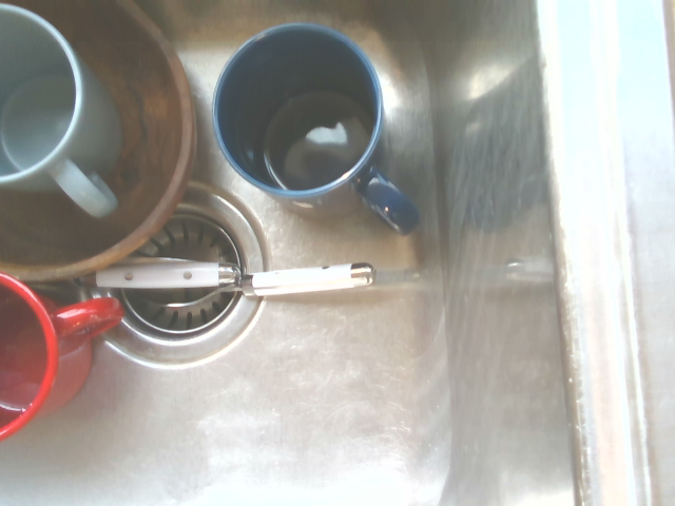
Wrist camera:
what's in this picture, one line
A metal sink holding three mugs, a brown bowl and two white-handled utensils near the drain.
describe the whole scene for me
Looking down into a stainless steel sink with a blue mug, a red mug and a brown bowl that has a grey mug in it. Two white-handled utensils lie across the drain strainer. The red mug and the bowl are cut off by the left edge of the frame.
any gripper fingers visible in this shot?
No, no gripper fingers are visible.
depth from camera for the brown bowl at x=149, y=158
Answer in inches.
It's roughly 15.6 inches from the lens.
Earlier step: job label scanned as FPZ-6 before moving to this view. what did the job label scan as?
FPZ-6
